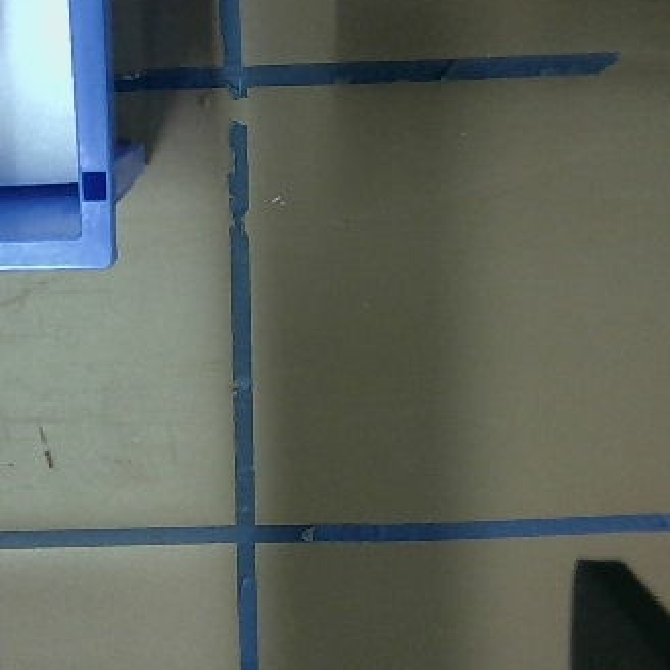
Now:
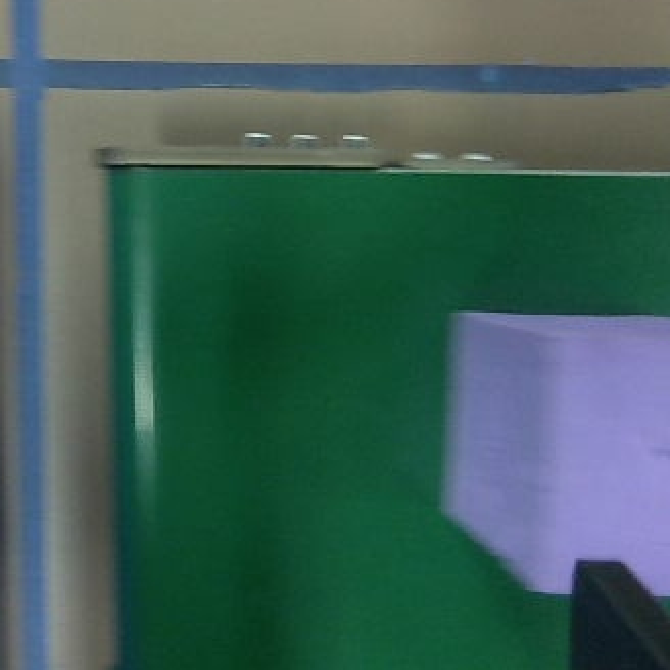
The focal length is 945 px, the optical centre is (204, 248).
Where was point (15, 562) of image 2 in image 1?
out of view
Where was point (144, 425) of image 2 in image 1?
out of view
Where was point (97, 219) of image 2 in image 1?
out of view
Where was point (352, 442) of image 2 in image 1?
out of view
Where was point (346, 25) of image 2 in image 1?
out of view
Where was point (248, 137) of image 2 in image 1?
out of view
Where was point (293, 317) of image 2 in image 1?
out of view
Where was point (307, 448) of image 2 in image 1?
out of view
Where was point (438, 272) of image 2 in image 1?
out of view
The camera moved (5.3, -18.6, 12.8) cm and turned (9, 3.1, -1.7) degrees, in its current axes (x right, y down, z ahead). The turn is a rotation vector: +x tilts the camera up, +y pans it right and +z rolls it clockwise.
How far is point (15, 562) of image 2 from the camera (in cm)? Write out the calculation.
Same point in image 1: out of view, so can't triangulate
Depth by eye ≈ 33.6 cm
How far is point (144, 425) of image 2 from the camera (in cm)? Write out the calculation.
Same point in image 1: out of view, so can't triangulate
Depth by eye ≈ 26.6 cm
